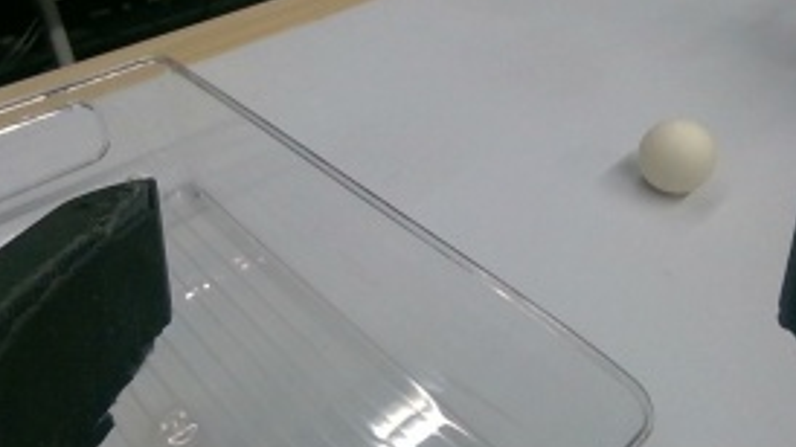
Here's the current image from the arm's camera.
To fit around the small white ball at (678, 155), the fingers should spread 3.9 cm.
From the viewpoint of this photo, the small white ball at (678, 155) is 32.6 cm away.
